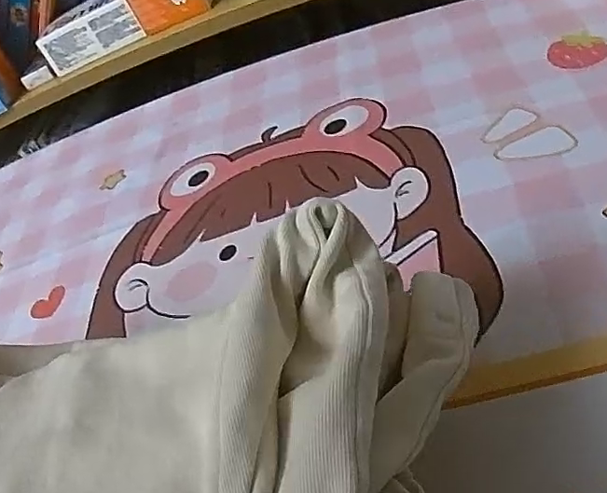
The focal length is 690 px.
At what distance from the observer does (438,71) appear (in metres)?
0.397

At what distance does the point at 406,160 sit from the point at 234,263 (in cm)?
9.9

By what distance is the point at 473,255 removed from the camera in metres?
0.279

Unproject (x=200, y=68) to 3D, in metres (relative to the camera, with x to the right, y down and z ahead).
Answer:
(-0.081, -0.145, 0.547)

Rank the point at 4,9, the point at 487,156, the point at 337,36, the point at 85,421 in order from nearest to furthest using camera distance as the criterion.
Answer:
the point at 85,421
the point at 487,156
the point at 337,36
the point at 4,9

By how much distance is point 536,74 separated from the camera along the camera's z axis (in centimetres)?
35.9

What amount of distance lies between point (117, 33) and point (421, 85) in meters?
0.265

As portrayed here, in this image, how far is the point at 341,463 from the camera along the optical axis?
0.394ft

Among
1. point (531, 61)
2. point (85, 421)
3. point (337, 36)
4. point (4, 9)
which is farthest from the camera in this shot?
point (4, 9)

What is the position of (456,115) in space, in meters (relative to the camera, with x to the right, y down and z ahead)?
(0.080, -0.071, 0.357)

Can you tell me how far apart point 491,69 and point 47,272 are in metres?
0.288

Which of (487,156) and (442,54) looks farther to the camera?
(442,54)

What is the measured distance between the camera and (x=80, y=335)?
1.133ft

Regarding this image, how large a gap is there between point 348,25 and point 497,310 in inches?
12.91

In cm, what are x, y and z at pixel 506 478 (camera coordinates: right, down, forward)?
(6.4, 7.1, 20.3)

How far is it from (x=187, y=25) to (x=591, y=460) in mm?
436

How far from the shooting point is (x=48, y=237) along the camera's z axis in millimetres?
437

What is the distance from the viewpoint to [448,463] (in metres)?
0.215

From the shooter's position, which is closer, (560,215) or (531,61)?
(560,215)

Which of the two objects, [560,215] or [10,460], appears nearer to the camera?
[10,460]

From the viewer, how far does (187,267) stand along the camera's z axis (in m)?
0.349

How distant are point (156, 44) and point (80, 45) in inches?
2.64

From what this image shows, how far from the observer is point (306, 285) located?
0.488 ft
